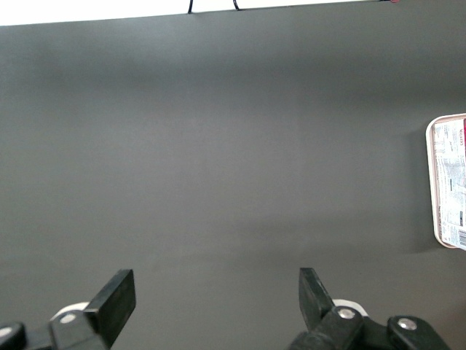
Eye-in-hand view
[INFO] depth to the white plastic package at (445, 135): 52.4 centimetres
